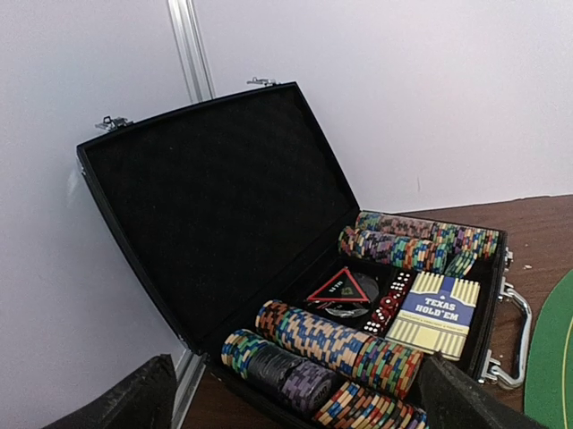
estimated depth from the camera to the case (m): 0.274
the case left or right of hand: left
